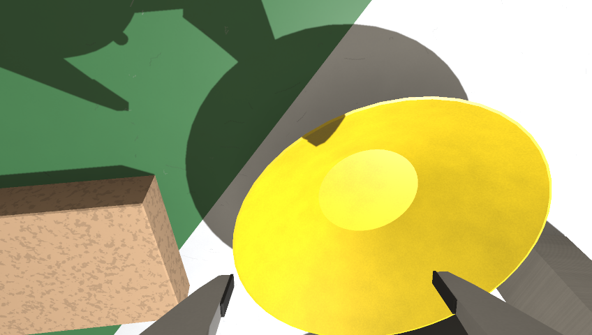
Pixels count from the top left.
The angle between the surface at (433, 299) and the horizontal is 44 deg.
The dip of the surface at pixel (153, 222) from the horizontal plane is 89 deg.
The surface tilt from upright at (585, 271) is 0 deg.
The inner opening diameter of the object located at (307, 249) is 16.0 cm.
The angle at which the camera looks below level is 57 deg.
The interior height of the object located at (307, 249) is 4.6 cm.
